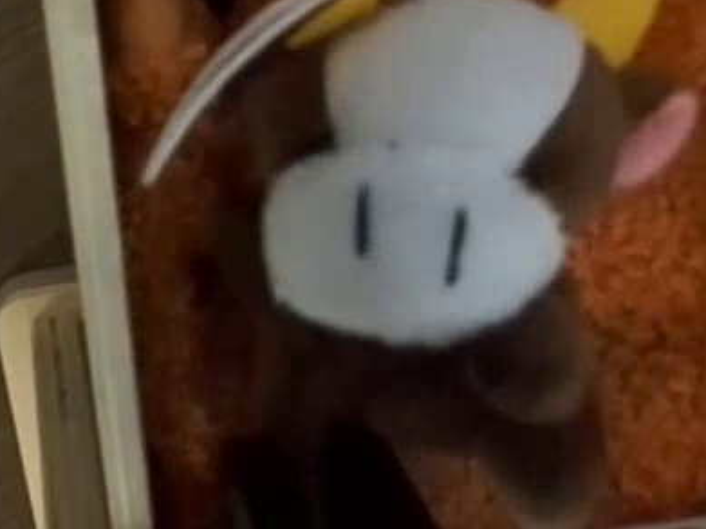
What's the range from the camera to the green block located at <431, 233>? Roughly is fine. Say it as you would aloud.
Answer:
not found
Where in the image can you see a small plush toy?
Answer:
<412, 239>
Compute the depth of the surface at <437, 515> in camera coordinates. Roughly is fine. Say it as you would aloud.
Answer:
seventeen centimetres
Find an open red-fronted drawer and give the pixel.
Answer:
open red-fronted drawer not found
